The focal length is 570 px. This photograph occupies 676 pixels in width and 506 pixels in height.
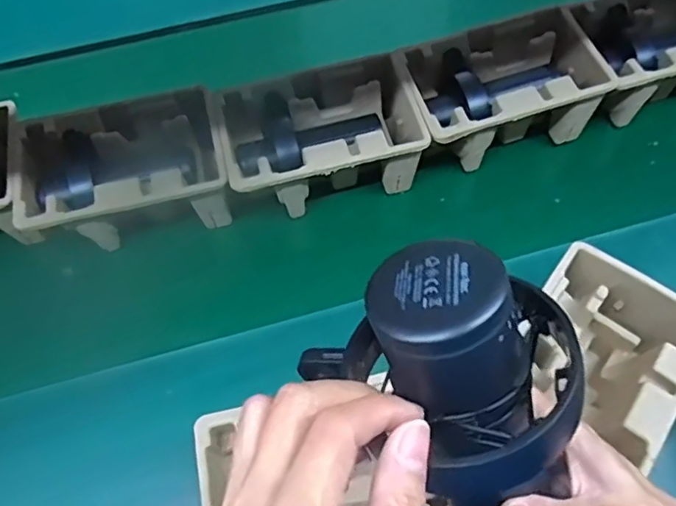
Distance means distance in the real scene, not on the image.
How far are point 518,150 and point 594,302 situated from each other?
0.278 meters

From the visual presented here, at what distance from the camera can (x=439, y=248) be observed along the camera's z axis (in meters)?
0.227

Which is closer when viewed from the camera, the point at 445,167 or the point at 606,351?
the point at 606,351

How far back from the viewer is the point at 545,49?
0.703m

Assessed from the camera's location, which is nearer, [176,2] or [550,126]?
[550,126]

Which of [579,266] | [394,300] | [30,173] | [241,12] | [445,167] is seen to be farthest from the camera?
[241,12]

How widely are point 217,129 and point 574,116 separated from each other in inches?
16.81

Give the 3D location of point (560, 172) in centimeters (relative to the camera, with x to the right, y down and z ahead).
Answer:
(29.3, -10.6, 75.3)

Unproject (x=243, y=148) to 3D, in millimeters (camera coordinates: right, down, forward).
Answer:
(-110, -121, 664)

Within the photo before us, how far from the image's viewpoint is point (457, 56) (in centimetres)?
69.2

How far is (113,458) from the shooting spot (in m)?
0.623

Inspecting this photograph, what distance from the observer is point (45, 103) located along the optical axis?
2.792 feet

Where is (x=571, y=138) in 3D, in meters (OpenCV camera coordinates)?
(0.304, -0.149, 0.743)

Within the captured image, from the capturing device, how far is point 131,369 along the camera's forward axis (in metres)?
0.649

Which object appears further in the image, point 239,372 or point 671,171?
point 671,171

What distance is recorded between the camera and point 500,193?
741 millimetres

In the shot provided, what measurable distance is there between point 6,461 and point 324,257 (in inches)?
16.92

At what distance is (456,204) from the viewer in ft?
2.407

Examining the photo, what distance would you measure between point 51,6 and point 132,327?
54.1 cm

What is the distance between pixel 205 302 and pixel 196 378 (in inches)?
4.37

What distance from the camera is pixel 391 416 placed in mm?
213

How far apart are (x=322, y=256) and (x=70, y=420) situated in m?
0.355

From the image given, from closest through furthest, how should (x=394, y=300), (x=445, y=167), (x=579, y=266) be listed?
1. (x=394, y=300)
2. (x=579, y=266)
3. (x=445, y=167)
